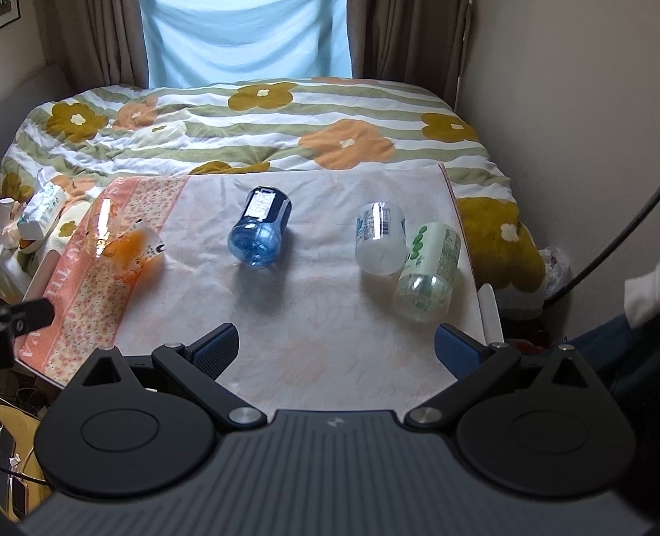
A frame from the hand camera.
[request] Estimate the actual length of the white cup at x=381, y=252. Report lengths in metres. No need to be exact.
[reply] 0.09
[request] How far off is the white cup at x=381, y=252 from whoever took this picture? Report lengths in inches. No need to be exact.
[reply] 14
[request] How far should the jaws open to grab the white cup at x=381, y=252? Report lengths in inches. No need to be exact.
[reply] 2
